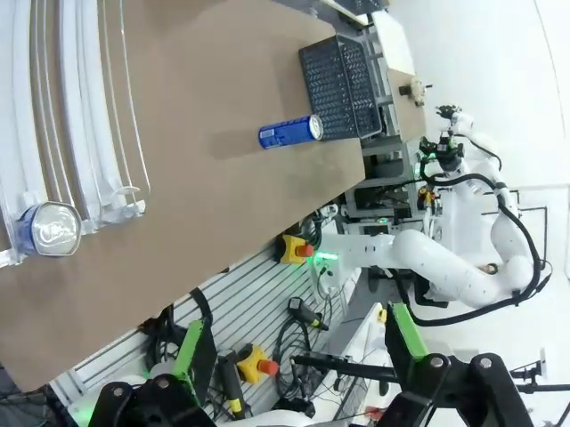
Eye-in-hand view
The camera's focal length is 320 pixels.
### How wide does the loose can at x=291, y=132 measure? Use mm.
51 mm.

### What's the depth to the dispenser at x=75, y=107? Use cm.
34.5 cm.

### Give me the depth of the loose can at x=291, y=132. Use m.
0.637 m.

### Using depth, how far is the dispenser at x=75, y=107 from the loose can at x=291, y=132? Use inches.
16.3 in.

